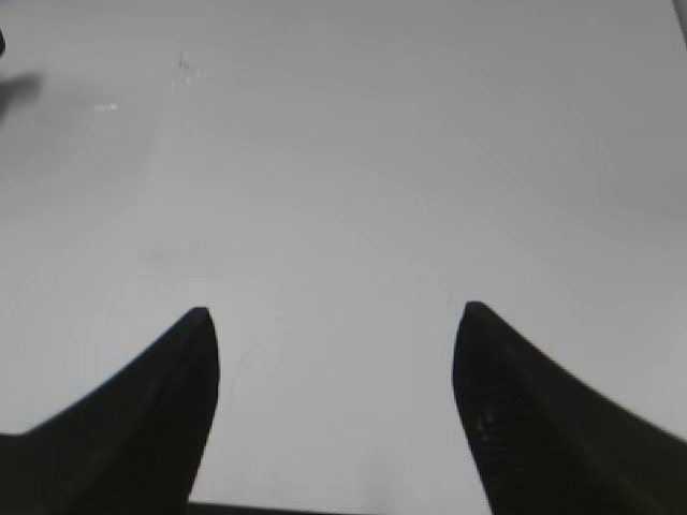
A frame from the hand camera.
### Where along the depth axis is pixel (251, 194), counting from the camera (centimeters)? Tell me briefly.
Along the camera's viewing axis, pixel (251, 194) is 34.7 centimeters out.

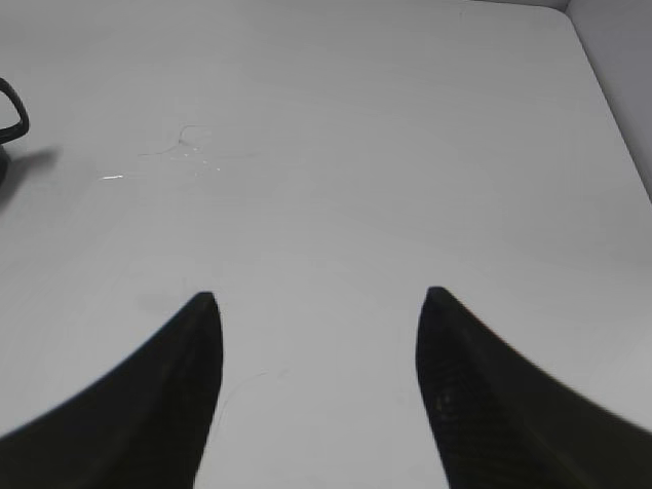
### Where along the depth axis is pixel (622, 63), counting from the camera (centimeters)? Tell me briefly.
Along the camera's viewing axis, pixel (622, 63) is 49.5 centimeters out.

